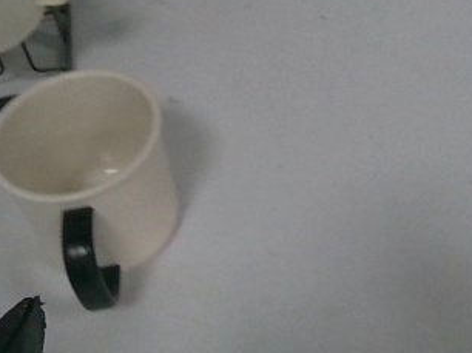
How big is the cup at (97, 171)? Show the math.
Actual size ≈ 12.1 cm
Opposite edges: (37, 84), (155, 254)
Size in the image = √((155 − 37)² + (254 − 84)²) = 207 px
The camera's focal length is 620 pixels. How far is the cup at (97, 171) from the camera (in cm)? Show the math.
Distance from the camera = focal length × actual size ÷ size in the image = 620 × 12.1 ÷ 207 = 36.2 cm
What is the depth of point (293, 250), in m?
0.368
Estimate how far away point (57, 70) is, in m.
0.485
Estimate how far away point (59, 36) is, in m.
0.520
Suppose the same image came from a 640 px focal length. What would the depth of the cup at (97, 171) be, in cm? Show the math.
Distance from the camera = focal length × actual size ÷ size in the image = 640 × 12.1 ÷ 207 = 37.4 cm
